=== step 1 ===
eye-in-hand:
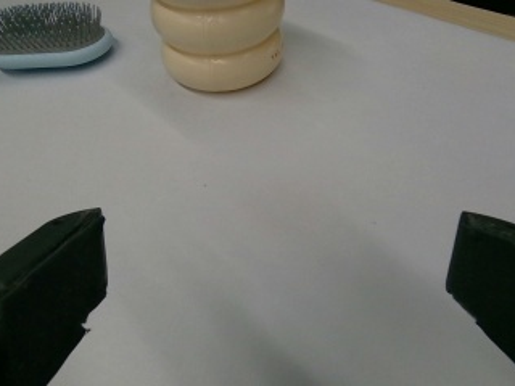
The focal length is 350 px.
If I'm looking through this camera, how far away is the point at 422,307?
Approximately 16.8 cm.
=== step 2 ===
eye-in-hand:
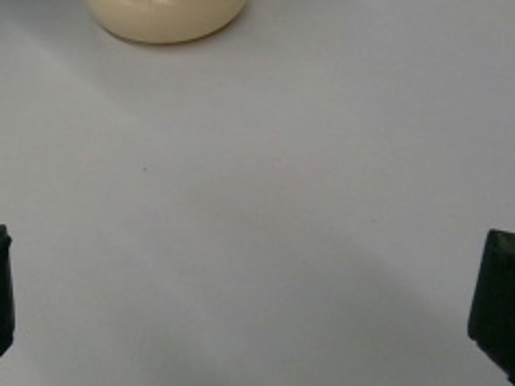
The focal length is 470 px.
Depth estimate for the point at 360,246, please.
Approximately 19.5 cm.
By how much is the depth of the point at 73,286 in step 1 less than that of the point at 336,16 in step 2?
22.8 cm.
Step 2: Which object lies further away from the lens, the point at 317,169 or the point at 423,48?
The point at 423,48.
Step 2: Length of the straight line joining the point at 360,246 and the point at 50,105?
Approximately 17.3 cm.
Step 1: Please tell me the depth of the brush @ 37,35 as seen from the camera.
Approximately 30.8 cm.
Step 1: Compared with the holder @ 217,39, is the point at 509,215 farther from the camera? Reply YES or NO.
NO.
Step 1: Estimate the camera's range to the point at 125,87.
Approximately 29.5 cm.
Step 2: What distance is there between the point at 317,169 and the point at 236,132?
Approximately 4.4 cm.
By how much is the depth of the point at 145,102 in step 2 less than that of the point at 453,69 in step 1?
4.6 cm.
